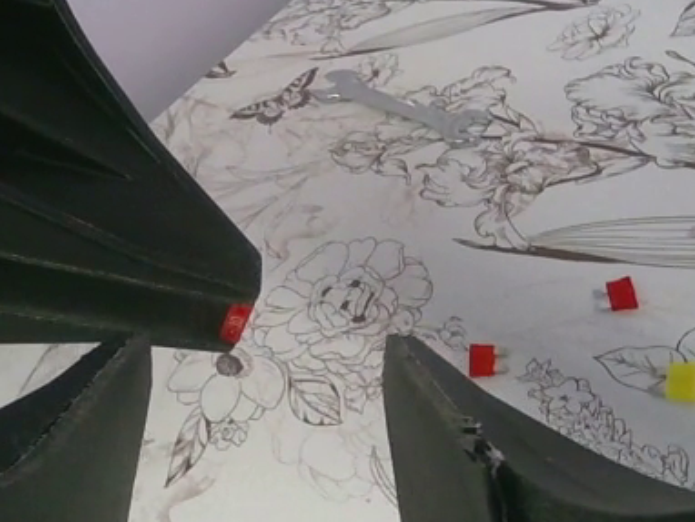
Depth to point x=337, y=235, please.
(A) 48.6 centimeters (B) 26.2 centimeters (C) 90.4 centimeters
A

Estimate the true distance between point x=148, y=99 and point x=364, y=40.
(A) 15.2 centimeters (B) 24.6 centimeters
B

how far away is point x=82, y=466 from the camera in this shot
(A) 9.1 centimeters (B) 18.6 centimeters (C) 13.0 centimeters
A

